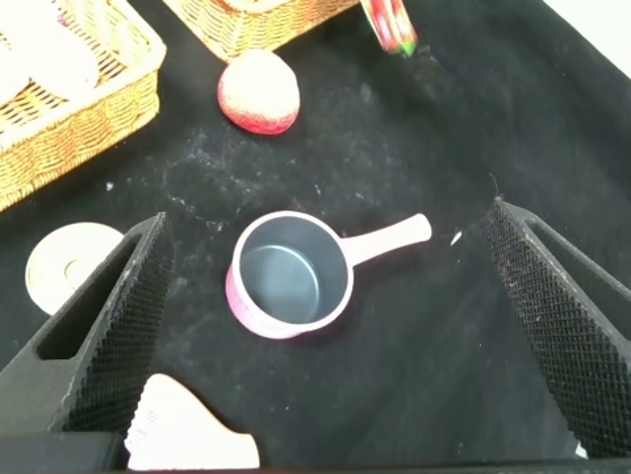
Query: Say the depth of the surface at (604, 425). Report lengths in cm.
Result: Approx. 8 cm
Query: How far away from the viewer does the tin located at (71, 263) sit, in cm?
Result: Approx. 26 cm
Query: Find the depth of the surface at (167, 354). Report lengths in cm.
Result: Approx. 30 cm
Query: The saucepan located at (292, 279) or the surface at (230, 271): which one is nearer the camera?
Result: The surface at (230, 271)
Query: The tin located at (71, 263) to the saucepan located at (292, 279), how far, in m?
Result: Approx. 0.16 m
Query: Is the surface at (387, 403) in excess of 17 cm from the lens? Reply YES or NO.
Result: YES
